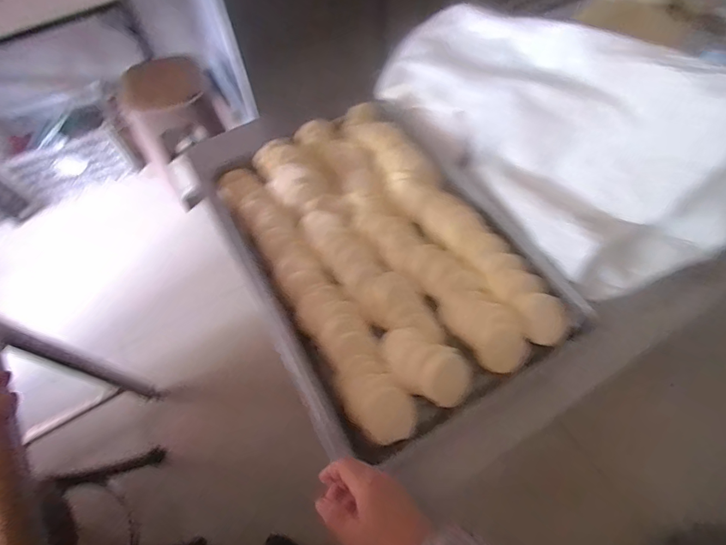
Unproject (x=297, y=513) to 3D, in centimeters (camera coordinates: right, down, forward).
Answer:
(-23.2, 85.0, 141.3)

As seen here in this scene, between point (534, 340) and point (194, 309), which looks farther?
point (194, 309)

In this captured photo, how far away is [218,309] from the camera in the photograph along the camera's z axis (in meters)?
1.589

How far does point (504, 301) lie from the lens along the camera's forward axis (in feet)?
1.859

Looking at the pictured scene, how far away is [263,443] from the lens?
141.6 centimetres

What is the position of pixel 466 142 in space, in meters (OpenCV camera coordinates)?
(0.188, -0.235, 0.725)

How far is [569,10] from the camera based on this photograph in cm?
76.6

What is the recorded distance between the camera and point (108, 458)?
131.0 cm

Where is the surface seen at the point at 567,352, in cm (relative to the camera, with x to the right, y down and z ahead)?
(27.8, 11.0, 54.6)

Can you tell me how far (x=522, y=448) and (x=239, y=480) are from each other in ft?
3.166

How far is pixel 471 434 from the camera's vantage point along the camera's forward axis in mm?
504

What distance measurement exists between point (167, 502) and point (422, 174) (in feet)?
3.869

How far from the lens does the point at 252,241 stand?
653 mm

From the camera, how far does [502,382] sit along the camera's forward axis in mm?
529

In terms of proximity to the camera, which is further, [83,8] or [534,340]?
[83,8]

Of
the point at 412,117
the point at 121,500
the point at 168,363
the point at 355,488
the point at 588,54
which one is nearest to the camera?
the point at 355,488

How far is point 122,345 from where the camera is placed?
1.389 metres

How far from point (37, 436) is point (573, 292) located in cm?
139.2

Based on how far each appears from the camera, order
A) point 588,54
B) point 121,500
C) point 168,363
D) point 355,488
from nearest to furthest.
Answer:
point 355,488 → point 588,54 → point 121,500 → point 168,363

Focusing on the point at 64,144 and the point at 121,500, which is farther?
the point at 64,144

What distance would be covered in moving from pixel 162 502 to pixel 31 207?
1.302 meters

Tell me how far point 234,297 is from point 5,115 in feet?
3.579

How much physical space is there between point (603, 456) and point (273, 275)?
1.277 m
